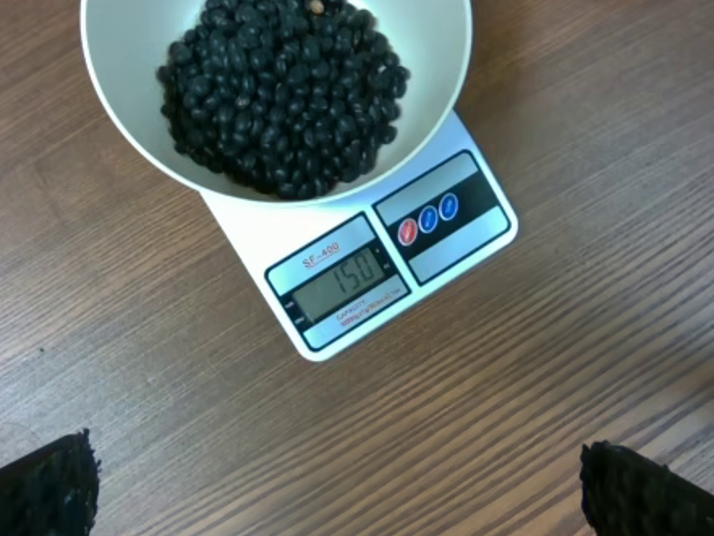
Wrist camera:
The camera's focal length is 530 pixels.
On which side, left or right, of the fingers is the bowl near (136,20)?
Answer: left
How far in front of the tool tip does the bowl near (136,20) sit along the tool axis, ignoring sideways offset (meters)? Digits only.
Answer: 0.211
Moving forward 0.1m along where it's aimed, does the hand stay short of the white scale near (348,258)?
Answer: yes
In the wrist cam view, is the bowl near (136,20) up or down from where the gripper points, and by how much (meters)?
Answer: up by 0.075
